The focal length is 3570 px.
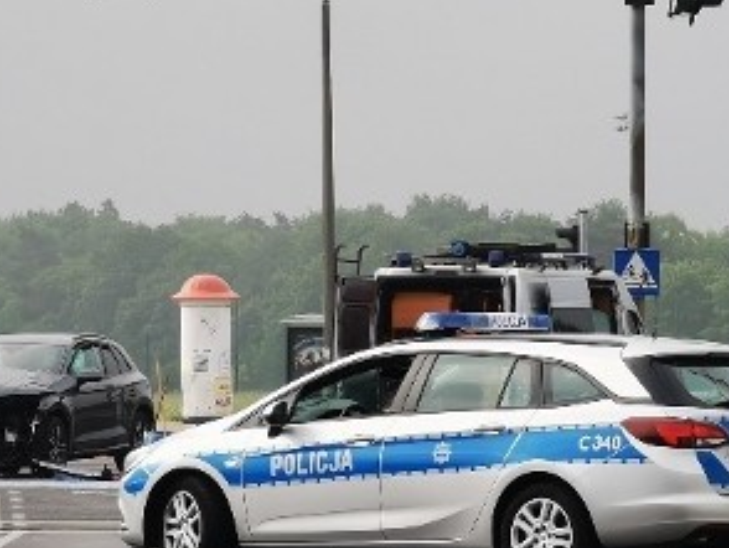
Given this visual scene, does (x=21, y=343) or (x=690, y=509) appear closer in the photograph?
(x=690, y=509)

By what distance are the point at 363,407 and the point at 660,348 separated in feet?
6.86

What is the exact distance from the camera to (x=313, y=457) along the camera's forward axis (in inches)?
902

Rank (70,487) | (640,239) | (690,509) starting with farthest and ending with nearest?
(640,239), (70,487), (690,509)

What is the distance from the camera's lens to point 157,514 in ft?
77.8

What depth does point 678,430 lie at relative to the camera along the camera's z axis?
21.7 meters

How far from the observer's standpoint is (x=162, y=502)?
77.8 ft

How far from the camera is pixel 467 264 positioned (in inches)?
1348

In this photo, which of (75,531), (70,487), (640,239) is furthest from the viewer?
(640,239)

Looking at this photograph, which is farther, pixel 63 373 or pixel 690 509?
pixel 63 373

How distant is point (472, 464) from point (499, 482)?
25cm

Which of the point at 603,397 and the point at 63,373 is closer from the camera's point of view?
the point at 603,397

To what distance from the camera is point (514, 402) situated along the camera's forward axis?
73.1ft

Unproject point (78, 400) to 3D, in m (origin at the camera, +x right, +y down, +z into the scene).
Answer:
(-3.41, 1.50, 42.54)

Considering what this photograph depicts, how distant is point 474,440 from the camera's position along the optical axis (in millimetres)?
22285

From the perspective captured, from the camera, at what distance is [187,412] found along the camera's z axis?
66377 millimetres

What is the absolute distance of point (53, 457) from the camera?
42.2m

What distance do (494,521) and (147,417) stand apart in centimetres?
2249

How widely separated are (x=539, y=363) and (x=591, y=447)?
0.87m

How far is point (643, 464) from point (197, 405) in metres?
45.1

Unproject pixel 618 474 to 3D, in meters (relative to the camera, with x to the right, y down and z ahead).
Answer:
(1.54, 1.21, 21.62)

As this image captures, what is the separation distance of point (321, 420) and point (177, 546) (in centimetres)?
129

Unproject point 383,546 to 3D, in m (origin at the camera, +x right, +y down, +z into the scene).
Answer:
(0.12, 1.72, 22.62)
